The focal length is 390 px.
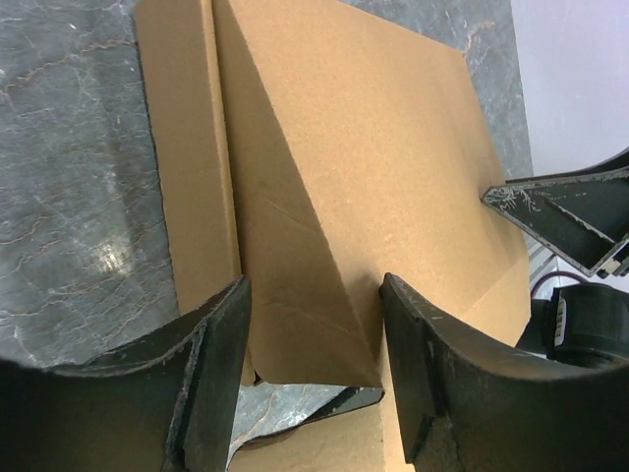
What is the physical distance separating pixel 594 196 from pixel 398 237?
14.7 centimetres

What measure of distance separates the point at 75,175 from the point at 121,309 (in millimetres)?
67

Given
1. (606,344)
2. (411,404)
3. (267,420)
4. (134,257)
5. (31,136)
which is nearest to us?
(411,404)

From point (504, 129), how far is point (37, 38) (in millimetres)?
552

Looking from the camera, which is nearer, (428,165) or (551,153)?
(428,165)

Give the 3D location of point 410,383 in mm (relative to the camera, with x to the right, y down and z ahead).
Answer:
(25, 40, 104)

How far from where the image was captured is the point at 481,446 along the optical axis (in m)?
0.06

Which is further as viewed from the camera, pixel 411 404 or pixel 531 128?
pixel 531 128

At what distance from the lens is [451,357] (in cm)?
7.7

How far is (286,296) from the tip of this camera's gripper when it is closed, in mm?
13

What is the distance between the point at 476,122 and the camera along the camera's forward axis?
311mm

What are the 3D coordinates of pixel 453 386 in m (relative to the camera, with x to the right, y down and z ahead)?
(0.025, 0.028, 0.071)

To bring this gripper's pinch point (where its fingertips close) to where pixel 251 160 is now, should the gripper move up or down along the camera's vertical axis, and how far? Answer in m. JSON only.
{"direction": "up", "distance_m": 0.049}

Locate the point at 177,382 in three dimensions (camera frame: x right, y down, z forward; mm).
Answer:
(-28, 29, 76)

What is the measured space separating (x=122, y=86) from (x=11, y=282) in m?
0.11

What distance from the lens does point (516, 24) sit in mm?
615

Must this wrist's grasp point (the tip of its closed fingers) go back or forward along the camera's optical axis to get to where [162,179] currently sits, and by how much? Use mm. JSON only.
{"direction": "forward", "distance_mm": 44}

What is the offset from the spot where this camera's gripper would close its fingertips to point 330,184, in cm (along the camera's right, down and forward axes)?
(0.6, -3.9, 0.1)

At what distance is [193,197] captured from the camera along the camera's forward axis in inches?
6.91

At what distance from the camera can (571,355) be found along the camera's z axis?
0.37 metres

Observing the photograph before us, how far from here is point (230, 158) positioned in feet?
0.52

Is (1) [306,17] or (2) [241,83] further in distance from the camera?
(1) [306,17]

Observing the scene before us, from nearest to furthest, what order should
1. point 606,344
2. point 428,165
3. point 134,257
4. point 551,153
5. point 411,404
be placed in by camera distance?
point 411,404 < point 134,257 < point 428,165 < point 606,344 < point 551,153

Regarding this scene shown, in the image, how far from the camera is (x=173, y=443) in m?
0.07

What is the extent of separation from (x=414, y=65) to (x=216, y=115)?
15.1cm

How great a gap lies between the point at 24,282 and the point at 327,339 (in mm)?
132

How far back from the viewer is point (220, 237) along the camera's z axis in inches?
6.49
